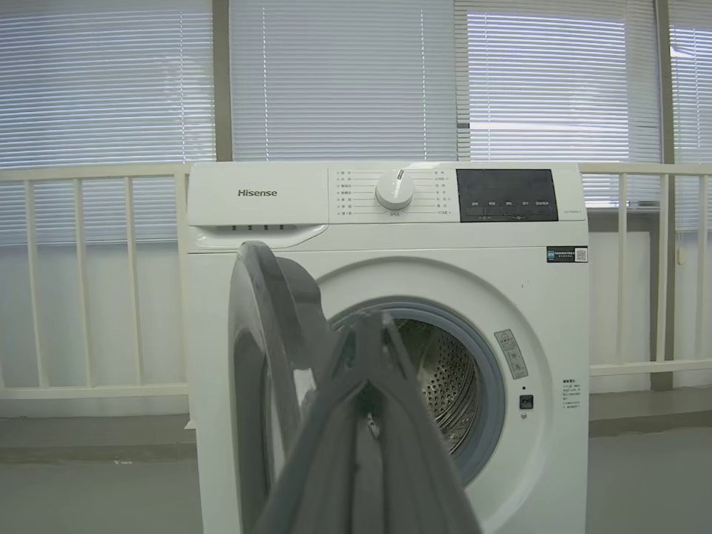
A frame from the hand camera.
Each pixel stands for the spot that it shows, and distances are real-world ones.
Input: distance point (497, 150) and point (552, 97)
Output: 0.279m.
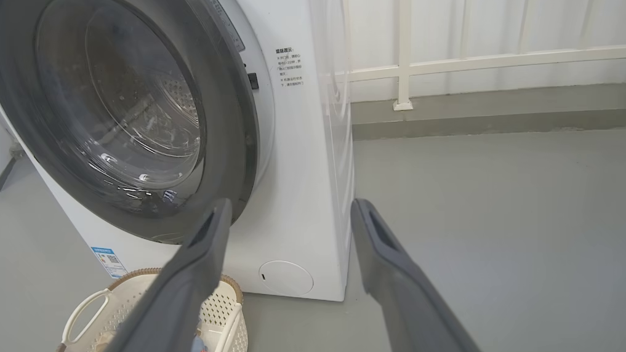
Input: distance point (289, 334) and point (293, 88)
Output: 0.437m.
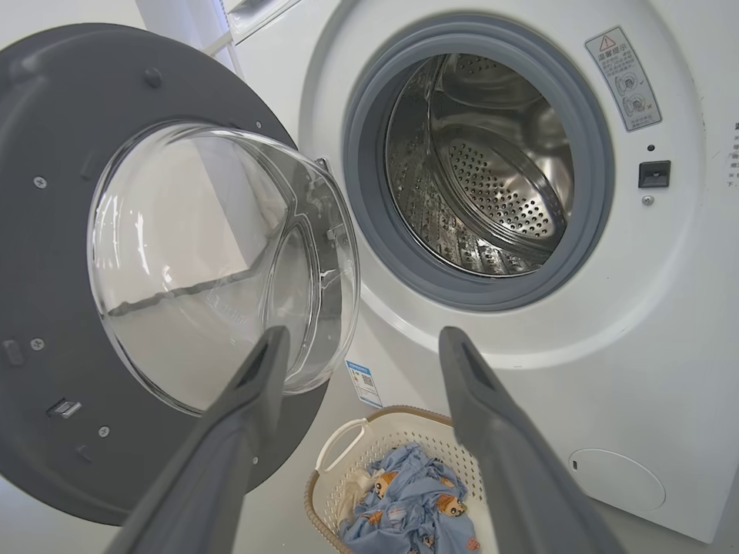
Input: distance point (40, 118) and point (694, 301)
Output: 0.490m.
